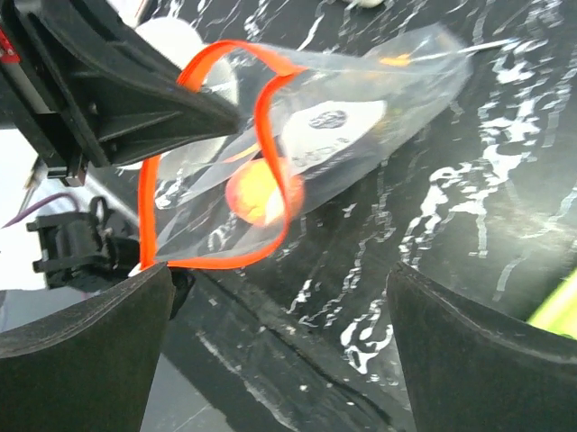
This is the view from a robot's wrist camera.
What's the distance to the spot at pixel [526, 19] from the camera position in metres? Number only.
0.363
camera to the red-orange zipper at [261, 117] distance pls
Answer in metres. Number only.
0.181
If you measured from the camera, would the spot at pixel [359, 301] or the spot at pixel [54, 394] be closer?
spot at pixel [54, 394]
